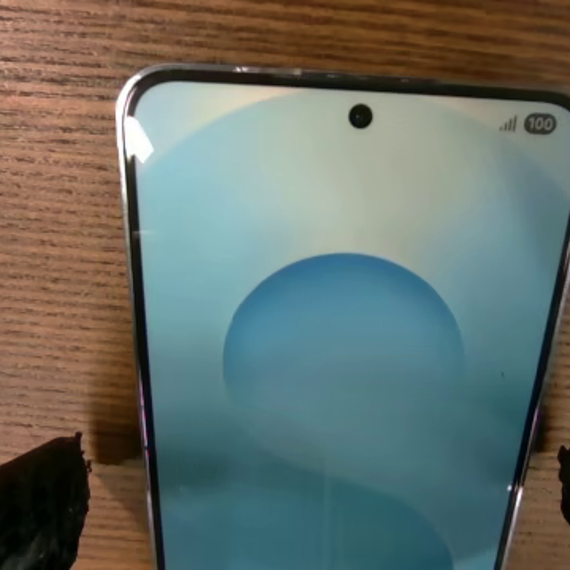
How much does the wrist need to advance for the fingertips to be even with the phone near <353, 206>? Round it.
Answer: Roughly 0.01 meters
